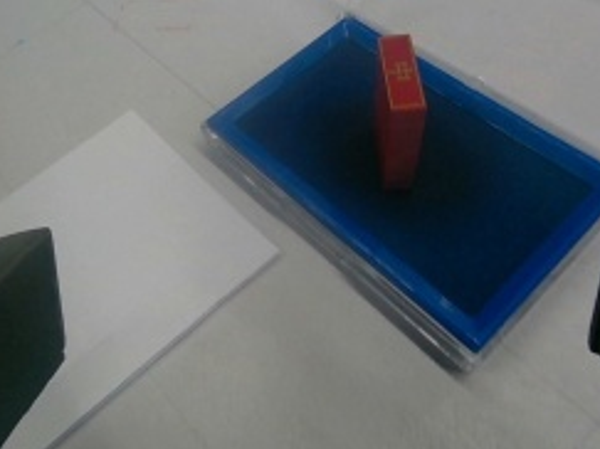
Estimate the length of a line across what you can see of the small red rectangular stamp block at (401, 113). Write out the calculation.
Physical size ~ 5.1 cm
Opposite edges: (401, 35), (401, 188)
Size in pixels = 188 - 35 = 153 px
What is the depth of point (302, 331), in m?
0.184
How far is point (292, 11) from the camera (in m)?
0.271
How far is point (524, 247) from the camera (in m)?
0.174
